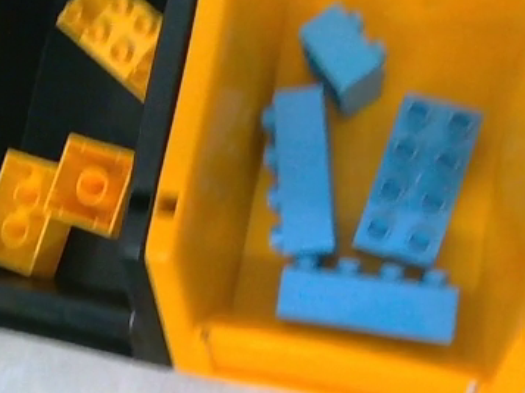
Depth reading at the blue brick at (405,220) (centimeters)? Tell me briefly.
The estimated depth of the blue brick at (405,220) from the camera is 22.1 cm.
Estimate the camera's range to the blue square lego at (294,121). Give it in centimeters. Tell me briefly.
The distance between the lens and the blue square lego at (294,121) is 22.1 cm.
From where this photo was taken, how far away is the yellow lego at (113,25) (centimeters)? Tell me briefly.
Measured from the camera, the yellow lego at (113,25) is 25.9 cm away.
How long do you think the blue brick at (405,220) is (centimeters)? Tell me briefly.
Taking its longest dimension, the blue brick at (405,220) measures about 6.4 cm.
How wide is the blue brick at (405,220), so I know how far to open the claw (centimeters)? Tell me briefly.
A grasp on the blue brick at (405,220) requires a jaw opening of about 3.1 cm.
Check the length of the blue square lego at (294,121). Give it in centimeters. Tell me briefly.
Physically, the blue square lego at (294,121) is about 6.5 cm in length.
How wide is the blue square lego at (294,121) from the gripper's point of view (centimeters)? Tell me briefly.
The estimated width of the blue square lego at (294,121) is 2.1 cm.
